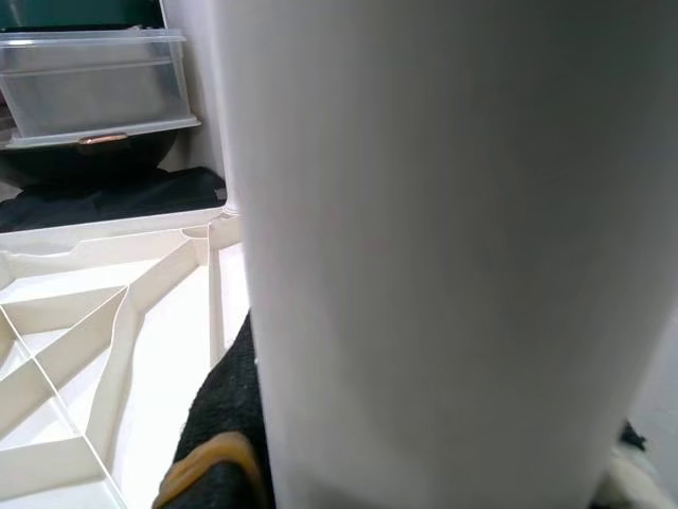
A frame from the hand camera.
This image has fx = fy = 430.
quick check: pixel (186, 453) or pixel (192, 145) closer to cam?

pixel (186, 453)

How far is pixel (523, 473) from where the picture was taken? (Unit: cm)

6.2

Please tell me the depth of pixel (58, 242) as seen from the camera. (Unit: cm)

47.7

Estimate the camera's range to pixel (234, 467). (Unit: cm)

6.3

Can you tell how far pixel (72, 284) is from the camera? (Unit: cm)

42.2

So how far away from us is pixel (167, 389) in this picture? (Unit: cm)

29.2

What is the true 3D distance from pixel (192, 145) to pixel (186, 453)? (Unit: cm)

80.0

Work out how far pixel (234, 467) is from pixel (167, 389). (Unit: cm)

25.9

